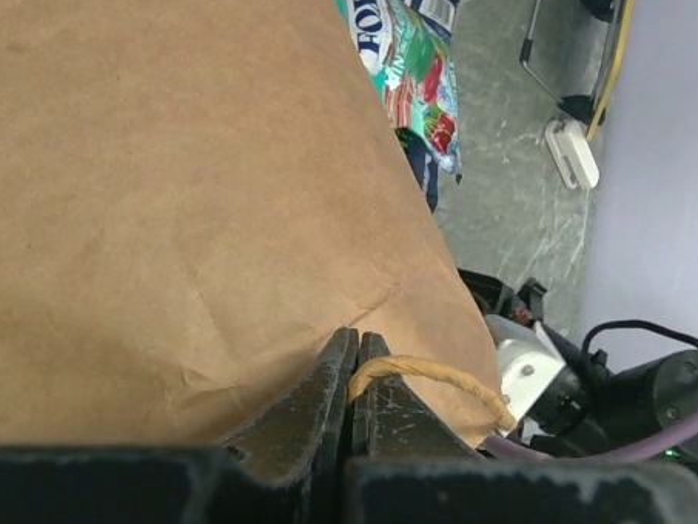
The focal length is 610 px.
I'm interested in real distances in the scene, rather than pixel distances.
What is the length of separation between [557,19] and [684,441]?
1.945ft

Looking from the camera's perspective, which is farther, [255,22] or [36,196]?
[255,22]

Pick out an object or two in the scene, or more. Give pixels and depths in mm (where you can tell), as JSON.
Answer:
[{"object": "looped handle", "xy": [427, 370]}, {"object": "bag", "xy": [127, 157], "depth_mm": 165}]

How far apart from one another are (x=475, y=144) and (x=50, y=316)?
0.558 metres

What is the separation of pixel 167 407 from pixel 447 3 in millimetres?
495

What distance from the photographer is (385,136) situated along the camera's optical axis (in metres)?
0.220

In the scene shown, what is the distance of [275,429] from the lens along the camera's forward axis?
0.289ft

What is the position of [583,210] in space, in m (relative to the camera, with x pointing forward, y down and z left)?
(0.835, -0.073, -0.332)

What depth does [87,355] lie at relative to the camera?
0.486 ft

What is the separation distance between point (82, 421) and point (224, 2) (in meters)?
0.136

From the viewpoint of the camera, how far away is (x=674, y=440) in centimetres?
28.6

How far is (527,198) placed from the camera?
73.1cm

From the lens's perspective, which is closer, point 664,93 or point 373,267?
point 373,267

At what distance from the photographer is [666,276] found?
2.727 ft

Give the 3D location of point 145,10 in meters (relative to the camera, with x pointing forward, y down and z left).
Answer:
(0.187, -0.077, 0.062)

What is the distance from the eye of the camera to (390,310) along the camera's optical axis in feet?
0.566

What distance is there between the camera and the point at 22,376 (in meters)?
0.146

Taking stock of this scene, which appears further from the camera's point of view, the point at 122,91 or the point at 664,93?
the point at 664,93
